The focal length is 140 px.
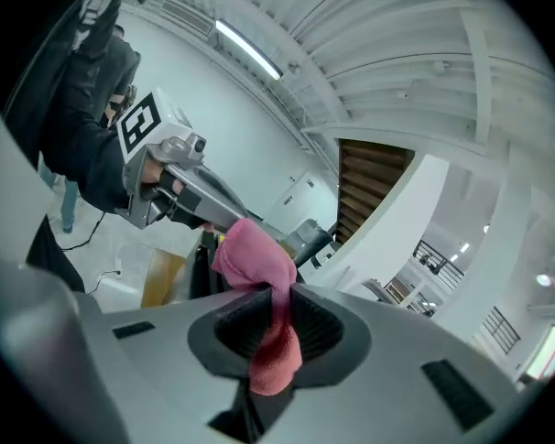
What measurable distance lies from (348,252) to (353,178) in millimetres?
1735

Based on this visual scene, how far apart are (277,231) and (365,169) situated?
3103 mm

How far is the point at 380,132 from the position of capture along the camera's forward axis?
3.824ft

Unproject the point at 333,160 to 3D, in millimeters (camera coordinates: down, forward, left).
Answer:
(-1433, 2930, -1316)

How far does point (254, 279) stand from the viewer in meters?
0.101

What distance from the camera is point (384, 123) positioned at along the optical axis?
1102 mm

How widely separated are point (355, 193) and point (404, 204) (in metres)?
1.287

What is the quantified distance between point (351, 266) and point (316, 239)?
3.954 ft

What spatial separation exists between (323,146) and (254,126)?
1607mm

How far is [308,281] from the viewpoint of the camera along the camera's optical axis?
1275 mm

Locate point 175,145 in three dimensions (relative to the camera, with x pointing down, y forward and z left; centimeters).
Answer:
(-8.2, 11.7, 11.0)

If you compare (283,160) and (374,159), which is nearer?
(374,159)

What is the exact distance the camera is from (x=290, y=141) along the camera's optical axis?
10.263 ft

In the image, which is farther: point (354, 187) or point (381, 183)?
point (354, 187)

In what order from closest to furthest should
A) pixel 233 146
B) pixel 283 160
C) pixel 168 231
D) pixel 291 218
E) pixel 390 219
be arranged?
pixel 390 219 → pixel 168 231 → pixel 233 146 → pixel 283 160 → pixel 291 218

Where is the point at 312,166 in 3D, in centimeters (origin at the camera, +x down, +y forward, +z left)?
(-158.1, 367.6, -99.5)

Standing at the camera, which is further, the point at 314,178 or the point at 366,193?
the point at 314,178

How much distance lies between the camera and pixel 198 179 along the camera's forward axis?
0.462 feet

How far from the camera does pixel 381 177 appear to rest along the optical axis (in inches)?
67.86

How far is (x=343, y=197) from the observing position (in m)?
2.723

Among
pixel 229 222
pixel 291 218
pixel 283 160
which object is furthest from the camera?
pixel 291 218

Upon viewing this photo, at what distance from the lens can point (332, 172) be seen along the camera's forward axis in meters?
3.243

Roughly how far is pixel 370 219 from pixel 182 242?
2.333 metres
